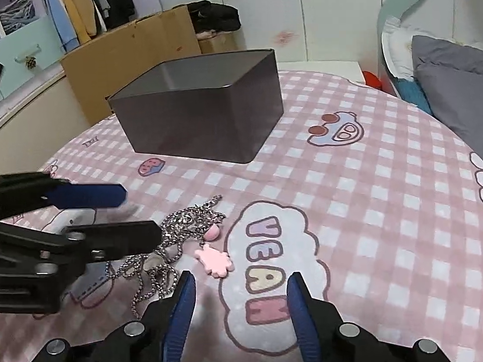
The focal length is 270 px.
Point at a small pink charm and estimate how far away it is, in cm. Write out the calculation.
Pixel: (217, 263)
Edges: (204, 268), (225, 252)
Size in the image = √((225 − 204)² + (268 − 252)²) = 26 px
Actual size ≈ 1.5 cm
Distance from the camera = focal length × actual size ÷ size in the image = 270 × 1.5 ÷ 26 = 15.6 cm
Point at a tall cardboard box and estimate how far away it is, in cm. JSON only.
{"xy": [105, 65], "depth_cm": 74.7}
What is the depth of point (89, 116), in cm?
95.2
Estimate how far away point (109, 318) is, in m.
0.144
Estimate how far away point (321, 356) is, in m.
0.068
